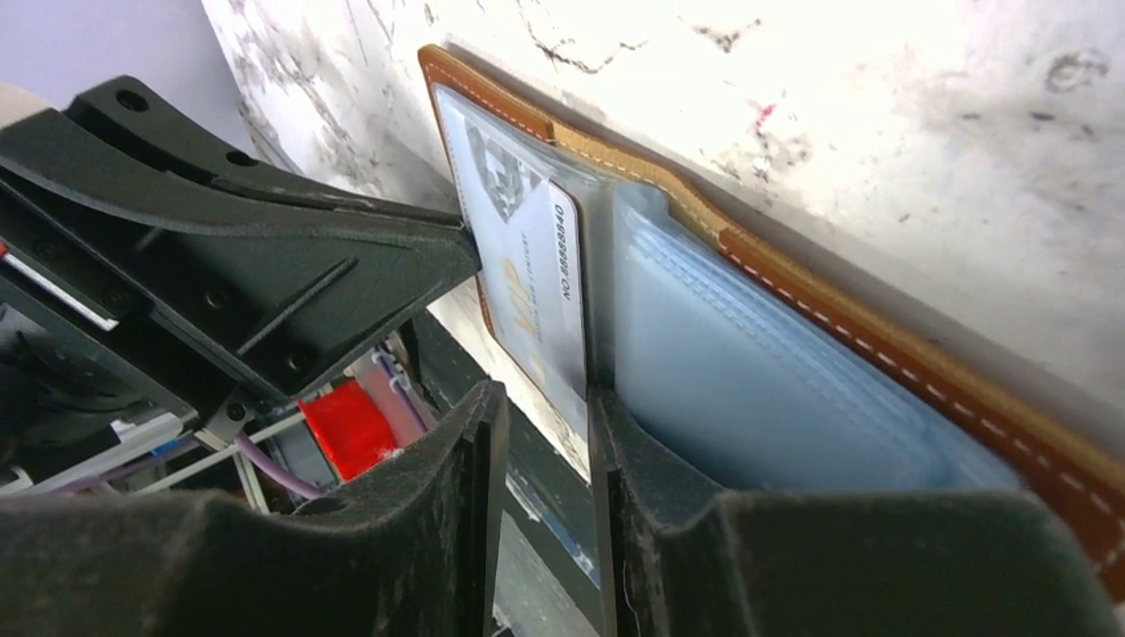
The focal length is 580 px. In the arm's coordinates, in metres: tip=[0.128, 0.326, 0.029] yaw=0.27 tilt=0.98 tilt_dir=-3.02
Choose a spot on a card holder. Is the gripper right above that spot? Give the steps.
Card holder: pixel (1064, 467)
Where the gripper would land: (566, 383)
Gap right in the image ≈ 0.085 m
Gap up in the image ≈ 0.062 m (measured in the arm's xy plane; from this camera angle, the point appears below the landing spot)
Image right, in the arm's axes = (cos(yaw), sin(yaw)) = (cos(0.27), sin(0.27)) = (0.964, 0.267)
Image up, in the arm's axes = (-sin(yaw), cos(yaw)) = (-0.267, 0.964)
Move = gap right · image right + gap up · image up = 0.085 · (0.964, 0.267) + 0.062 · (-0.267, 0.964) = (0.065, 0.082) m
Goal = tip + move = (0.128, 0.326) + (0.065, 0.082) = (0.193, 0.408) m
Length of the move = √(0.065² + 0.082²) = 0.105 m
Lined up (within 0.02 m)? 0.105 ≥ 0.02, so no
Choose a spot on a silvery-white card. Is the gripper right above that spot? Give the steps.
Silvery-white card: pixel (522, 212)
Where the gripper would land: (566, 383)
Gap right in the image ≈ -0.014 m
Gap up in the image ≈ 0.046 m
Image right, in the arm's axes = (cos(yaw), sin(yaw)) = (cos(0.27), sin(0.27)) = (0.964, 0.267)
Image up, in the arm's axes = (-sin(yaw), cos(yaw)) = (-0.267, 0.964)
Move = gap right · image right + gap up · image up = -0.014 · (0.964, 0.267) + 0.046 · (-0.267, 0.964) = (-0.026, 0.041) m
Goal = tip + move = (0.128, 0.326) + (-0.026, 0.041) = (0.102, 0.367) m
Length of the move = √((-0.026)² + 0.041²) = 0.049 m
Lined up (within 0.02 m)? 0.049 ≥ 0.02, so no
